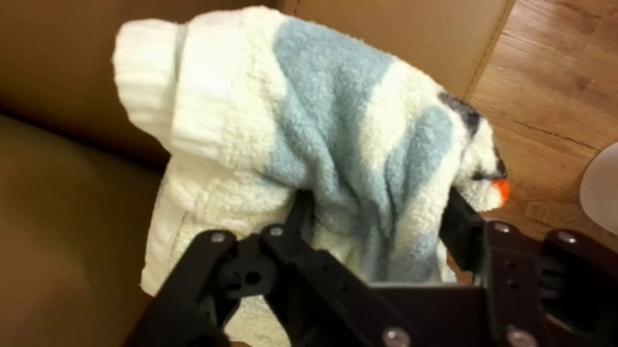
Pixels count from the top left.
### Give the depth of the towel at 333,86 relative to the camera.
~5.6 in.

### Give the depth of the wooden floor at 550,97 relative to the camera.
~32.8 in.

### Give the depth of pixel 1,159 relative to the camera.
~14.3 in.

### Give the depth of pixel 246,114 relative to the camera.
~5.7 in.

### Give the depth of pixel 516,187 relative to the camera.
~34.6 in.

### Give the depth of pixel 231,141 relative to the camera.
~5.7 in.

### Work out how much farther pixel 603,220 lies from the camera than pixel 282,64 does.
~28.2 in.

